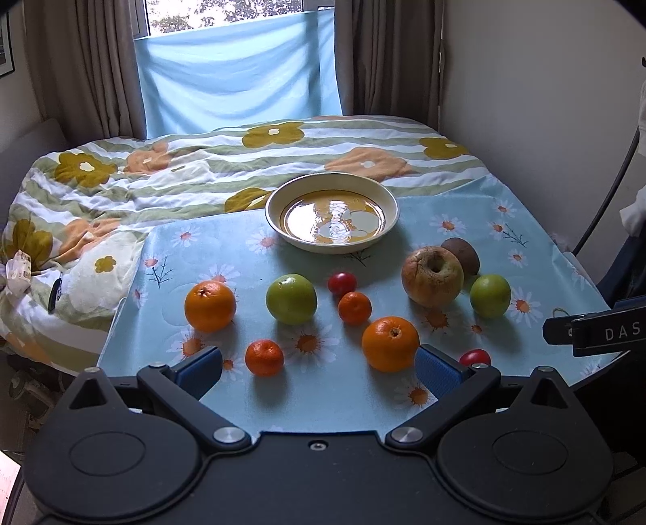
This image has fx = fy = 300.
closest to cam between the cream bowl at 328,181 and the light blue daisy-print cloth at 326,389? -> light blue daisy-print cloth
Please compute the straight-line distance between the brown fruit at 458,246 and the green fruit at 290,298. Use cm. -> 23.0
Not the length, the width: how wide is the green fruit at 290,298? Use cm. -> 5.4
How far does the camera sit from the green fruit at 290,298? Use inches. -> 12.2
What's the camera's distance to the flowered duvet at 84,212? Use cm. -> 85.1
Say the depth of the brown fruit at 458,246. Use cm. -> 36.6
